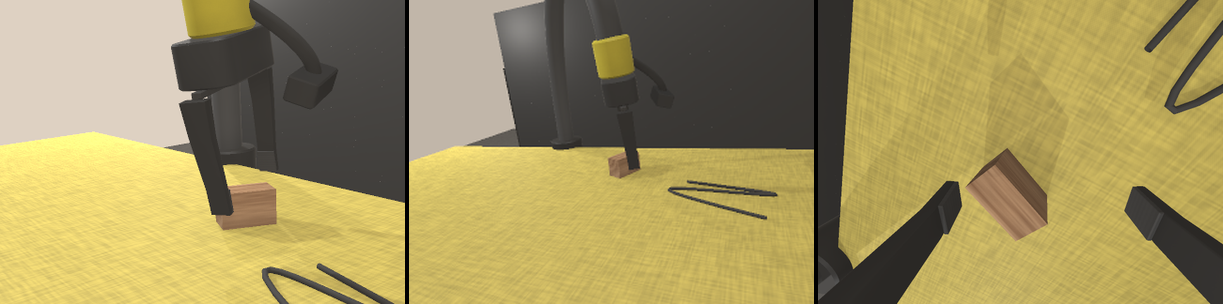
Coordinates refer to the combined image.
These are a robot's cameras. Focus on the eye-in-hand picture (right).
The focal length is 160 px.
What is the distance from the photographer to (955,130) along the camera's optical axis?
147 millimetres

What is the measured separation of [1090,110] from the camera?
0.13 m

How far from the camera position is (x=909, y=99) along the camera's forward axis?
144 millimetres

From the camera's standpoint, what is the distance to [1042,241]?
174 mm

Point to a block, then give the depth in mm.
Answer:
(1010, 195), 116 mm

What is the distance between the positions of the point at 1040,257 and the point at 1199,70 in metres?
0.21

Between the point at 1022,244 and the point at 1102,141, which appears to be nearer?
the point at 1102,141

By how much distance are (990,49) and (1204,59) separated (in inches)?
5.64

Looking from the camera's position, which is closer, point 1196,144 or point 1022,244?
point 1196,144

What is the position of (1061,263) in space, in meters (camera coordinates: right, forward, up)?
(0.045, 0.180, -0.122)

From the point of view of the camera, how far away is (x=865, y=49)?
0.14 m

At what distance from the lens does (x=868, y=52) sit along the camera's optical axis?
0.14m

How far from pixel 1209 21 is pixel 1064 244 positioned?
0.20m

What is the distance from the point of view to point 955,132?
14.8cm

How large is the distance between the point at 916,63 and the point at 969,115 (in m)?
0.06

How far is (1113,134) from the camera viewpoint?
0.424 feet

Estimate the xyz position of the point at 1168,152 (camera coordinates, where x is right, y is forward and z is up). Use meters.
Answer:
(0.115, 0.128, 0.000)

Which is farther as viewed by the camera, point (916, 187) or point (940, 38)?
point (916, 187)
